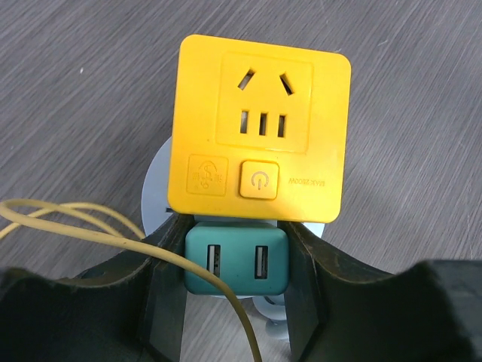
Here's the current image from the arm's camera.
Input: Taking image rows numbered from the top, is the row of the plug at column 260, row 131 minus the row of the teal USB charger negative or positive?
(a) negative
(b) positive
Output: (a)
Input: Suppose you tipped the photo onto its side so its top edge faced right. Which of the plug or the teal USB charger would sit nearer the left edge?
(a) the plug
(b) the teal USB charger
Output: (b)
